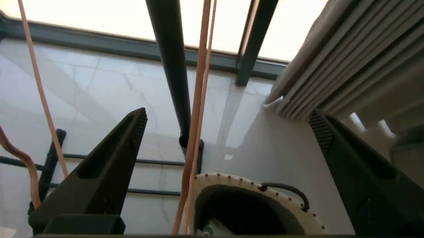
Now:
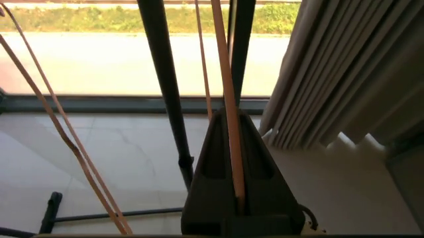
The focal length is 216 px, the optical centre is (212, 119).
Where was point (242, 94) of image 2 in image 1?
[260, 55]
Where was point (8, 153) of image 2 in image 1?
[12, 83]
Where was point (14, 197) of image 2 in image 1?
[20, 127]
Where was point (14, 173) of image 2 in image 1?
[19, 104]
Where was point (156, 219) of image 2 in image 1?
[154, 168]
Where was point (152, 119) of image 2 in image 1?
[160, 67]
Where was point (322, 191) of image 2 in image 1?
[319, 167]
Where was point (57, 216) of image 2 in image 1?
[61, 152]
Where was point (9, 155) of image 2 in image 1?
[13, 84]
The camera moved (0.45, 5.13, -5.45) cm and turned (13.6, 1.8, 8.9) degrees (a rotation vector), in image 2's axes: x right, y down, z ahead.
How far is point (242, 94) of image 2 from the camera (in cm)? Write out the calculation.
Match in image 1: (260, 55)
Lens distortion: small
With the camera's turn undone = (260, 55) rotated by (-13.6, -1.8, -8.9) degrees = (245, 102)
Shift in y = 102 - 94 = 8 px, too small to triangulate
Depth by eye ≈ 140.4 cm
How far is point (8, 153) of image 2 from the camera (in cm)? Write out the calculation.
Match in image 1: (12, 83)
Lens distortion: too large to triangulate
Depth by eye ≈ 113.2 cm
